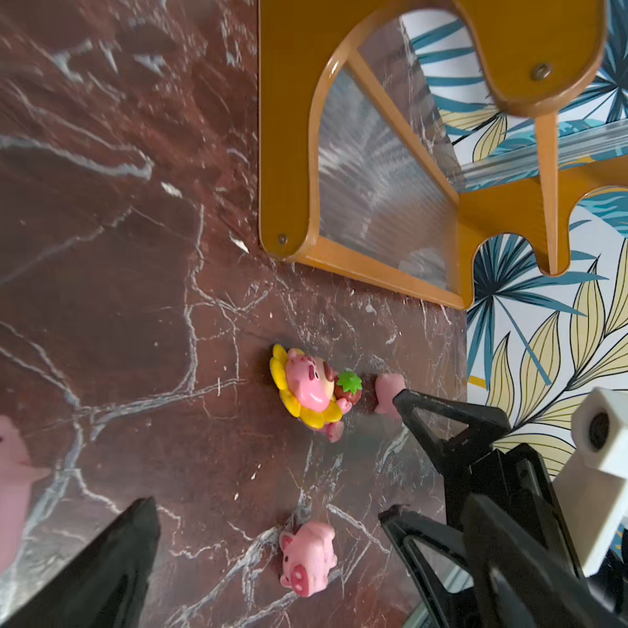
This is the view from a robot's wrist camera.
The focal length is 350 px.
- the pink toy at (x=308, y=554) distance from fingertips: 147 mm
